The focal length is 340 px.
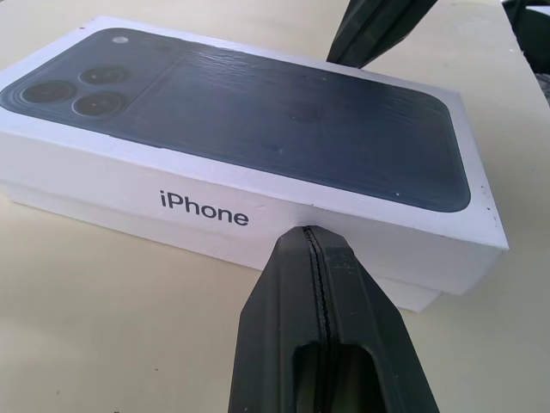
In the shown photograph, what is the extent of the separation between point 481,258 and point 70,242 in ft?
0.481

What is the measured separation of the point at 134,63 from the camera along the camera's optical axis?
13.9 centimetres

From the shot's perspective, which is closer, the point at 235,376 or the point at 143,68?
the point at 235,376

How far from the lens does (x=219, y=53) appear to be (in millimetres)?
151

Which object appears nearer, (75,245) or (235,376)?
(235,376)

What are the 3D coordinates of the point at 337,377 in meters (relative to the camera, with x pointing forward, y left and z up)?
(0.061, -0.011, -0.031)

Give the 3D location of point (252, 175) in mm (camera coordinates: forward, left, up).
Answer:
(97, 7, 9)

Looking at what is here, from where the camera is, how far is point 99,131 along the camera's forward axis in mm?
106

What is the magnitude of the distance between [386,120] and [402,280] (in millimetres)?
60

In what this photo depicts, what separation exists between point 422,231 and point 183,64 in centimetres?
11.5

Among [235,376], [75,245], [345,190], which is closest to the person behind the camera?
[235,376]

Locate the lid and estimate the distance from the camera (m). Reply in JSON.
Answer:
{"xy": [257, 145], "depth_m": 0.107}

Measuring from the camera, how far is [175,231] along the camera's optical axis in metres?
0.123

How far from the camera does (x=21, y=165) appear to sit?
0.114 meters

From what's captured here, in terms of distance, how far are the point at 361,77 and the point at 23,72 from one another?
13.5cm

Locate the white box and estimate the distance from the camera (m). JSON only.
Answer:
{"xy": [413, 296], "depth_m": 0.119}

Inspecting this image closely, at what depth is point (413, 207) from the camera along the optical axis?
0.096m

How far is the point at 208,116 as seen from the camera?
0.382 ft

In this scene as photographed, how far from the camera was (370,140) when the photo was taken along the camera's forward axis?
0.387 feet
